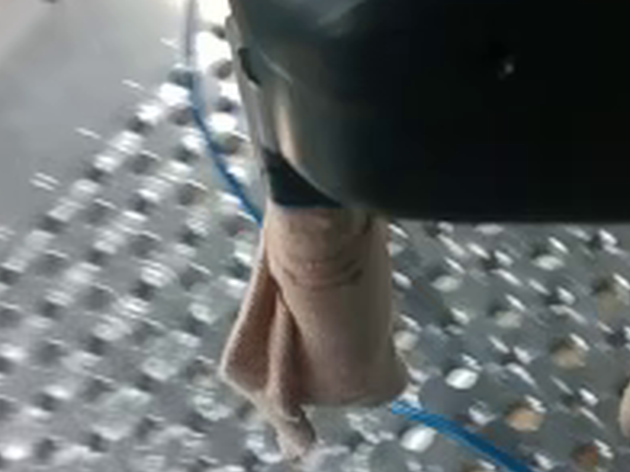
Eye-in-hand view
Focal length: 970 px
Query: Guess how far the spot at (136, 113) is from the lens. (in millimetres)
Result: Roughly 319 millimetres from the viewpoint.
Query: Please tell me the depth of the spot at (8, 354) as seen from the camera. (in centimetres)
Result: The camera is 29 centimetres from the spot at (8, 354).
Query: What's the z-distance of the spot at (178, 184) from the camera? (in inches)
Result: I'd say 12 inches.
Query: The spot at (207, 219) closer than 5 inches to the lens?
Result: no
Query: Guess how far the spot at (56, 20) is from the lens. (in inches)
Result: It's roughly 14 inches from the lens.
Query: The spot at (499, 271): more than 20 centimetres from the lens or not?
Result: yes
